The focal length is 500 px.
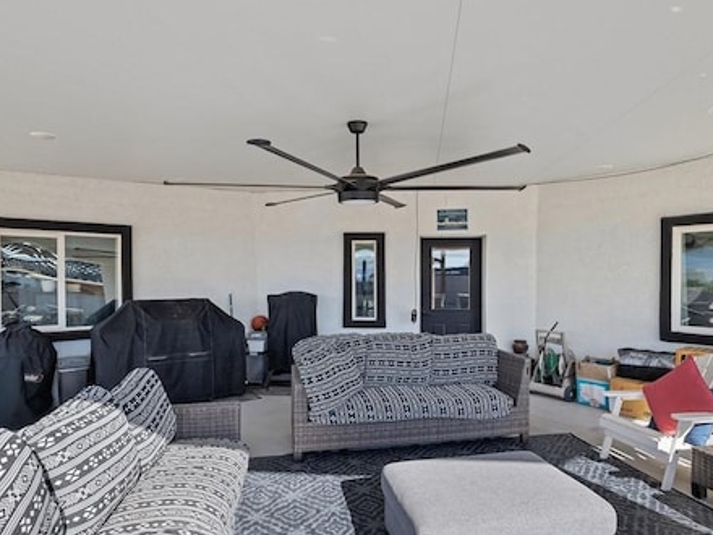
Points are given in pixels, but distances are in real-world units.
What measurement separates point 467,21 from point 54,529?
2.69 metres

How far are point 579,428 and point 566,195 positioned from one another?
120 inches

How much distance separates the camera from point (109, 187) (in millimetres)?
6260

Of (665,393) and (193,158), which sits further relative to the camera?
(193,158)

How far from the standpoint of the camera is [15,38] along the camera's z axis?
2509 mm

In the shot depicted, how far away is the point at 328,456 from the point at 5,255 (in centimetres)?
435

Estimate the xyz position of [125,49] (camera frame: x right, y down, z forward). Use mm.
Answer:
(-1202, -1136, 2647)

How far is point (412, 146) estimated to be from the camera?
461 centimetres

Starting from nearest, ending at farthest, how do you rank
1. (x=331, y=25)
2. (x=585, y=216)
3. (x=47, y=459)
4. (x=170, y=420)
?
(x=47, y=459) → (x=331, y=25) → (x=170, y=420) → (x=585, y=216)

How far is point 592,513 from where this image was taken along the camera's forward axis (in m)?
2.26

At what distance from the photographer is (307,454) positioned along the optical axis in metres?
4.07

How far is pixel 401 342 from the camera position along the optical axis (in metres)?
4.65

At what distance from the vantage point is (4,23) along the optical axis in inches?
93.4

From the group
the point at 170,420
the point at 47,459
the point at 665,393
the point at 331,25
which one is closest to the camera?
the point at 47,459

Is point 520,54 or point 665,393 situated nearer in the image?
point 520,54

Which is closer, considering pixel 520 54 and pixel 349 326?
pixel 520 54

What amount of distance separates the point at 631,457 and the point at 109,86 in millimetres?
4675

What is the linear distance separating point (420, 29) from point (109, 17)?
1.44m

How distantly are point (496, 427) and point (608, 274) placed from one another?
9.32 ft

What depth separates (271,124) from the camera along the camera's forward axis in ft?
12.8

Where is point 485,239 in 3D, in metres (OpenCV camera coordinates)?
(1.81, -0.39, 6.90)

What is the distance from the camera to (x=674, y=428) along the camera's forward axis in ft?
11.8

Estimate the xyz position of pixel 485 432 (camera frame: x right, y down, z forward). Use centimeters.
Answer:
(111, 142, 422)
